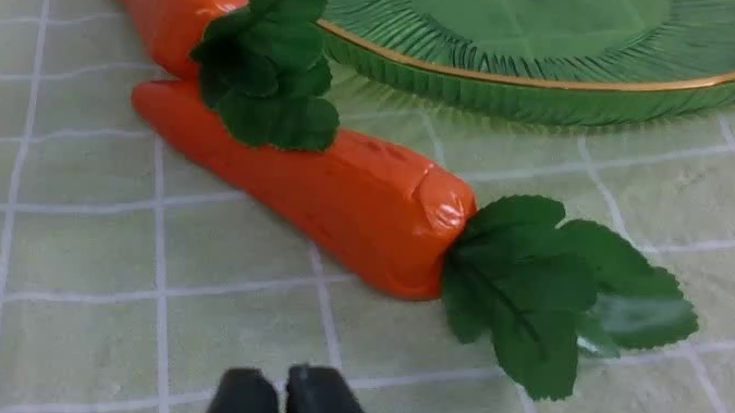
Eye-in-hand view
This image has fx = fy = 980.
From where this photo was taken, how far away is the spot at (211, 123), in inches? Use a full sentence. The camera sees the spot at (211, 123) at a depth of 12.2 in.
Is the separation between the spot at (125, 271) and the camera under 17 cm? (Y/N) N
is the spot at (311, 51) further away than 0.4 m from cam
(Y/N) N
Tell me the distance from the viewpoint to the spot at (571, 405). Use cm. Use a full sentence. In this image, the depth of the spot at (571, 405) is roughly 26.5 cm.
